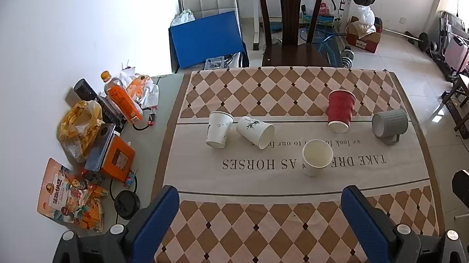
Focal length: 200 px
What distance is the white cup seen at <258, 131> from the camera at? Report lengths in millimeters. 523 mm.
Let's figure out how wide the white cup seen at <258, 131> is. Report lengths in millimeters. 61 mm.
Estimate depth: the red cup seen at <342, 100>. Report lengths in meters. 0.556 m.
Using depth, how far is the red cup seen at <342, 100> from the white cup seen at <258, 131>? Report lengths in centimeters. 26.5 cm.
